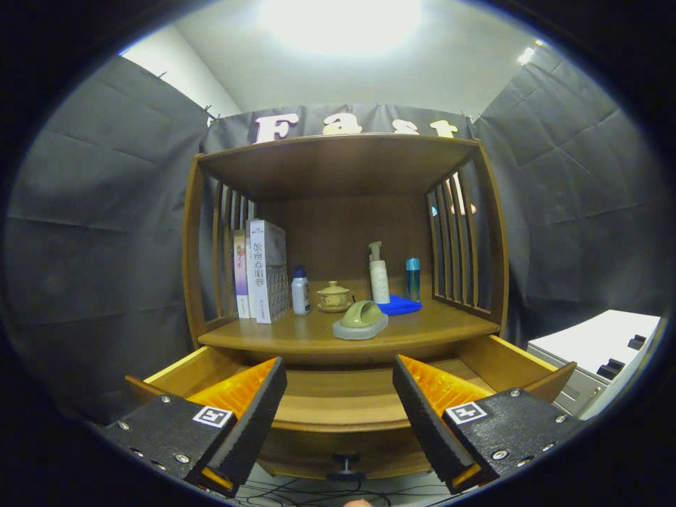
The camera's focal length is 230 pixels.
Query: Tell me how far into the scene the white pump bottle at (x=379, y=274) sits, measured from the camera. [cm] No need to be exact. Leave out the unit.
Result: 57
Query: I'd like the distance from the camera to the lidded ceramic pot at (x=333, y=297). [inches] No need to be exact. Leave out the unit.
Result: 21
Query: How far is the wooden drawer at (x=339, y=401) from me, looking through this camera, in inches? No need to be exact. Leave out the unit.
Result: 11
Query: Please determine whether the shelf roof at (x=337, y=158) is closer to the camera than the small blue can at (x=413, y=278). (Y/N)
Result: Y
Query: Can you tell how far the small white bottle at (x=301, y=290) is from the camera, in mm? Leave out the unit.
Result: 515
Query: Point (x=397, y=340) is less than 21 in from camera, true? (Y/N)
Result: Y
